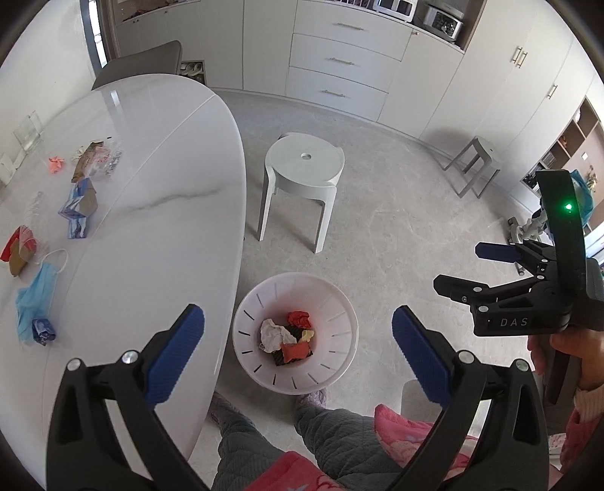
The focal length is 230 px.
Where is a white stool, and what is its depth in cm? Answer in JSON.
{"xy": [304, 166], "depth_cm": 74.6}
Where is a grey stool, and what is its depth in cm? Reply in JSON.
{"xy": [474, 162], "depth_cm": 145.2}
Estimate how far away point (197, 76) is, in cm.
156.9
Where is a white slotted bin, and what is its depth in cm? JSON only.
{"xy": [340, 314], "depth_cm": 49.0}
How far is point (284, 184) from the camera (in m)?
0.741
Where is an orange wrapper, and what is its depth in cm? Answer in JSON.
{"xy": [295, 351], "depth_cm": 59.6}
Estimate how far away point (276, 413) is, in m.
0.745
